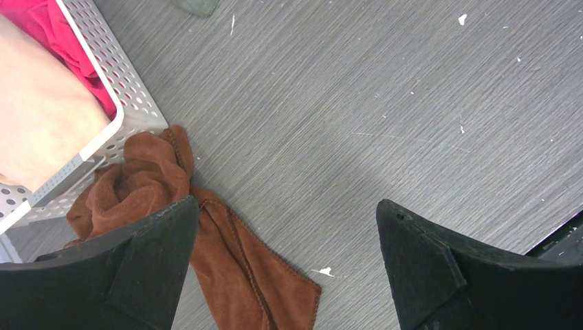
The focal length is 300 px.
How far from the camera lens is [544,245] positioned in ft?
0.842

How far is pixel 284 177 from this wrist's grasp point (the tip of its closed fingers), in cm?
16.8

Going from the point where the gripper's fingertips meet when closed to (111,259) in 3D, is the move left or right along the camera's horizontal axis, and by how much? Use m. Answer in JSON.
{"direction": "left", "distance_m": 0.046}

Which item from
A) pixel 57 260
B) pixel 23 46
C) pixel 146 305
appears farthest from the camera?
pixel 23 46

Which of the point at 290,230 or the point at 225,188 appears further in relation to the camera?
the point at 225,188

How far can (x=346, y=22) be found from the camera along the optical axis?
1.015 feet

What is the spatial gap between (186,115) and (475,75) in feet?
1.007

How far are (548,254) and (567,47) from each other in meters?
0.182

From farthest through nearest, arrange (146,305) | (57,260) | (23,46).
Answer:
(23,46) → (146,305) → (57,260)

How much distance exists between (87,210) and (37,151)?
7.7 centimetres

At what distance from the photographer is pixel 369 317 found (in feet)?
0.948

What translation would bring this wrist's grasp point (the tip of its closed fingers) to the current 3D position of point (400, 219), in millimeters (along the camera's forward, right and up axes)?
(-37, 44, -2)

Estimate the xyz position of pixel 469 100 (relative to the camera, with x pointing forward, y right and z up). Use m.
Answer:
(0.276, 0.168, 0.063)

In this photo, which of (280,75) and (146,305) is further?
(280,75)

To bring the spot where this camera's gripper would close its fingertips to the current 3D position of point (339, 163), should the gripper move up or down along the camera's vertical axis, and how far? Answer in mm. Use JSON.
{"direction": "up", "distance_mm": 22}

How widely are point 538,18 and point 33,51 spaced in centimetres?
48.3

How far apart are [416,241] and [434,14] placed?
276 millimetres

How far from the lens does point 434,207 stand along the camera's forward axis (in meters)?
0.279

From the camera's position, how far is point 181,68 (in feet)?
1.170

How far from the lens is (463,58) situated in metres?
0.280

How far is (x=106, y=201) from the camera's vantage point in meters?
0.280

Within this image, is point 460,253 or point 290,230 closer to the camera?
point 460,253

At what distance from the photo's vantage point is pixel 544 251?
10.06 inches

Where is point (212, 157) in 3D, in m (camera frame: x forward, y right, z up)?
(0.340, -0.091, 0.011)

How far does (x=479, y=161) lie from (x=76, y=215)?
42.2 cm

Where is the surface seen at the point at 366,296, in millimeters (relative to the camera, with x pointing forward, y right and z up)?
(291, 74, -127)

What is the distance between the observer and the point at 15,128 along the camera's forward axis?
29.3 centimetres
